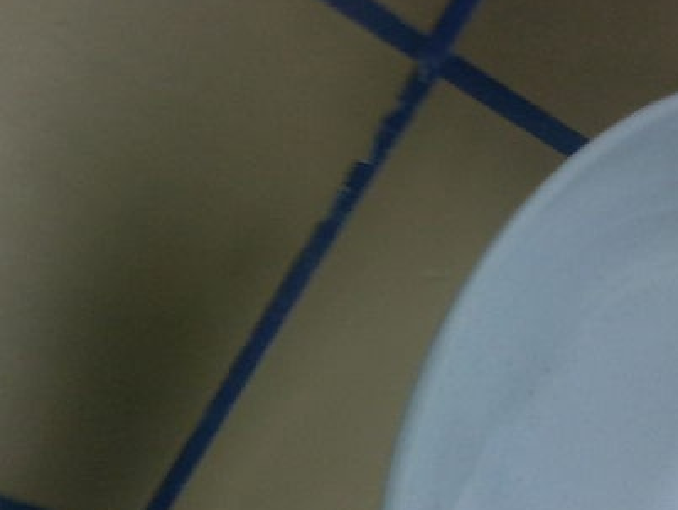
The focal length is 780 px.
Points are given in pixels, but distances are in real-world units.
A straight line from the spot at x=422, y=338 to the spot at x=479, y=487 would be 14cm long.
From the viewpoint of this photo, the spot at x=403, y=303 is 33cm away.
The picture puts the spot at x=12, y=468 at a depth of 32cm.
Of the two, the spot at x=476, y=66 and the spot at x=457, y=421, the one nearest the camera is the spot at x=457, y=421.
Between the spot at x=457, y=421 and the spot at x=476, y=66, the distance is 16cm.
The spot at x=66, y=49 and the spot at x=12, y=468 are 17cm apart.
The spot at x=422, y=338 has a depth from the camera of 34cm.
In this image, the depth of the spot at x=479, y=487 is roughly 20cm.
